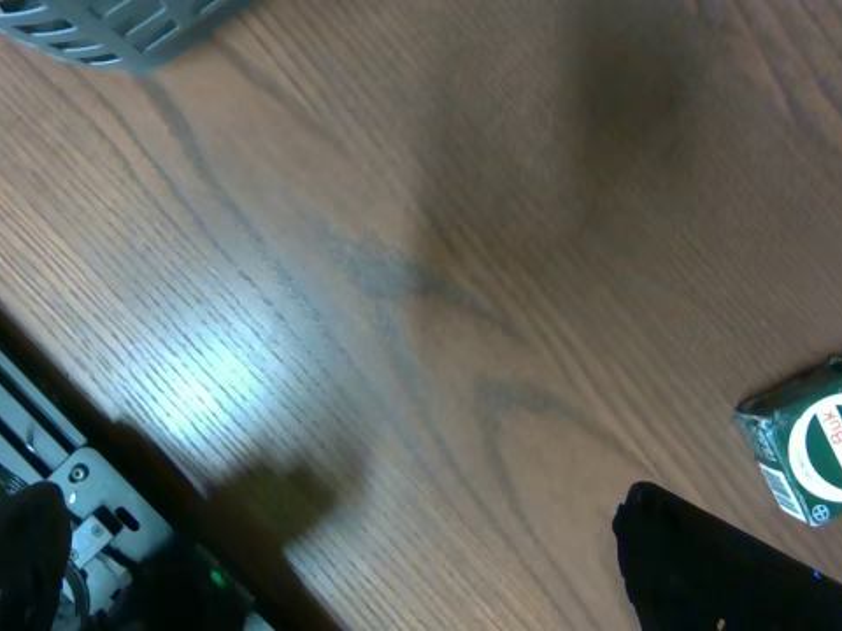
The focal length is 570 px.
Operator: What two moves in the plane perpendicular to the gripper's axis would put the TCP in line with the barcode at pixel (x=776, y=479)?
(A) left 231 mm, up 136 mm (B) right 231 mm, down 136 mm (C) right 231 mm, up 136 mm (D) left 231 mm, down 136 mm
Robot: (B)
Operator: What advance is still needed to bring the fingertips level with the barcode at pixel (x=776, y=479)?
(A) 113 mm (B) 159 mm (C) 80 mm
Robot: (B)
